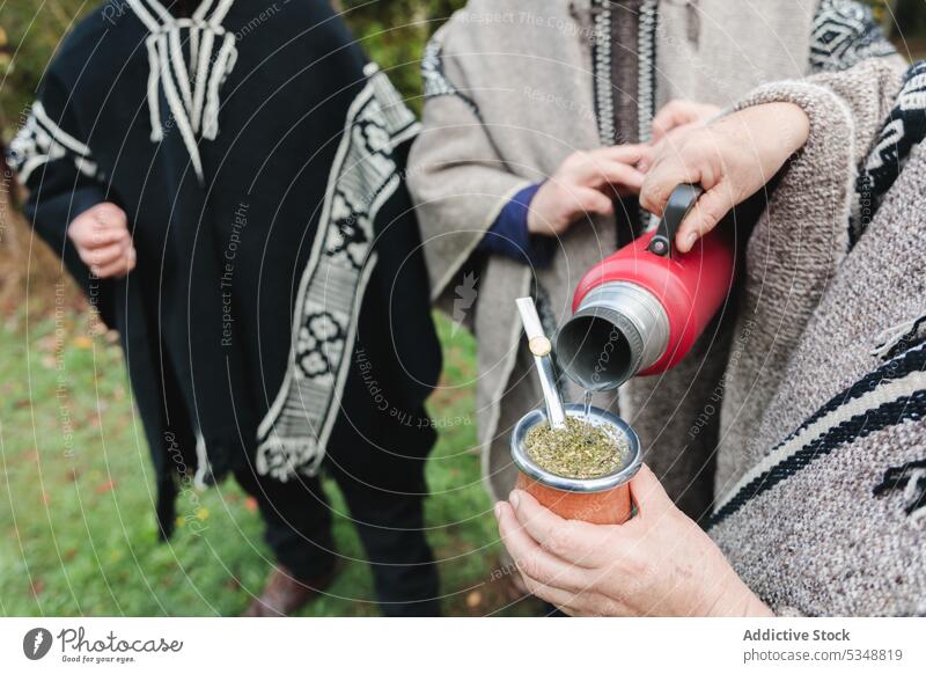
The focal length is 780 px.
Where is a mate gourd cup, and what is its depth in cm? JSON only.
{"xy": [577, 490], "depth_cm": 49.5}
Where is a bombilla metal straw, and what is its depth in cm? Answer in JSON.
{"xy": [543, 361], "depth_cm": 55.0}
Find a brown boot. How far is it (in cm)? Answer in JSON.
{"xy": [286, 593], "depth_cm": 118.3}
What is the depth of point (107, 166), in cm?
83.8
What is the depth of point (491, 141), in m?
0.855
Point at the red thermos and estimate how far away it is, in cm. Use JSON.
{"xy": [646, 303], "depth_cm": 54.3}
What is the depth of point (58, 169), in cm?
86.4
